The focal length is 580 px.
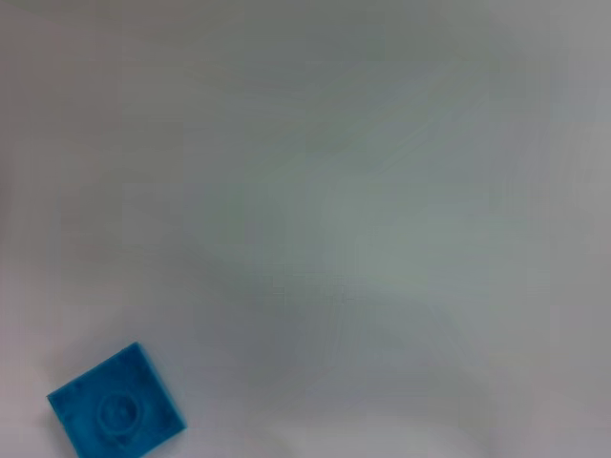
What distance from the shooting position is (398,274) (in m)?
0.212

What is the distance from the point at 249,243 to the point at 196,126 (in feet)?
0.163

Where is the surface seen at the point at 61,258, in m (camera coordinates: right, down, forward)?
(-0.083, 0.009, 0.205)

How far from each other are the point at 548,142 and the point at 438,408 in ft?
0.364

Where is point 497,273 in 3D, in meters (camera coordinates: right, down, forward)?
(0.073, 0.015, 0.215)

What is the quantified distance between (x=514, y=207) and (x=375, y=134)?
0.059 m

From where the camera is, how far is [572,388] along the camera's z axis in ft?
0.678

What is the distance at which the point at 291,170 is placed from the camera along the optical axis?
219 mm

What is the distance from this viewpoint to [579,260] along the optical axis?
218mm

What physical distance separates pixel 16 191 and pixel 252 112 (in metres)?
0.090

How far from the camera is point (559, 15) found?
242 mm

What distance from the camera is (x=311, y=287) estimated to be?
20.9 cm

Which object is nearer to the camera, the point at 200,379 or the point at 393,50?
the point at 200,379

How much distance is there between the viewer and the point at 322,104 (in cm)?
22.6

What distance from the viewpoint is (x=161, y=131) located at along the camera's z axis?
0.718 feet

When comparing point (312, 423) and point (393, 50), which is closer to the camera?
point (312, 423)

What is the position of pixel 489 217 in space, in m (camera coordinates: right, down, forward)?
(0.071, -0.006, 0.220)

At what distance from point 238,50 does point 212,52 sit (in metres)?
0.010

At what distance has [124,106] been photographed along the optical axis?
0.220 meters

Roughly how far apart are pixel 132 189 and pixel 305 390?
0.313 ft
